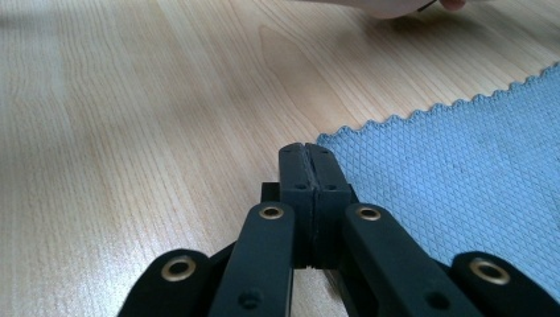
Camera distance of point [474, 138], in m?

about 0.137 metres

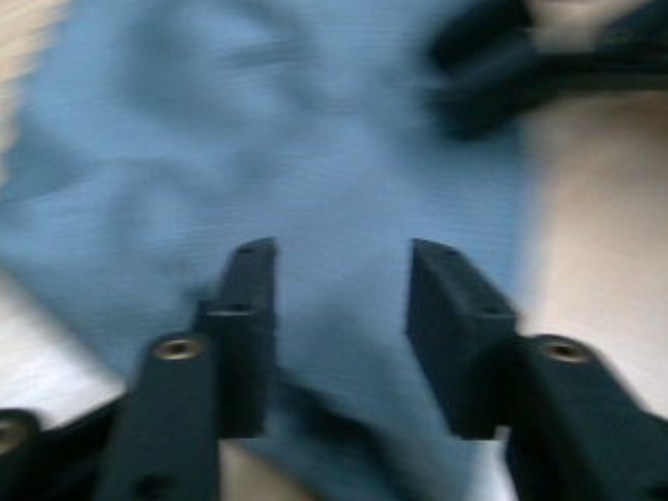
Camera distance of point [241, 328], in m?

about 0.070 metres

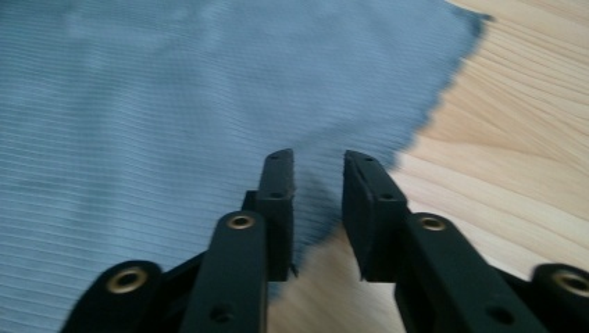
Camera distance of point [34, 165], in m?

about 0.120 metres

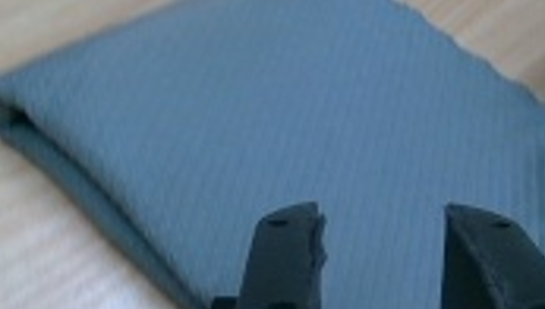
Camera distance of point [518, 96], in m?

about 0.200 metres

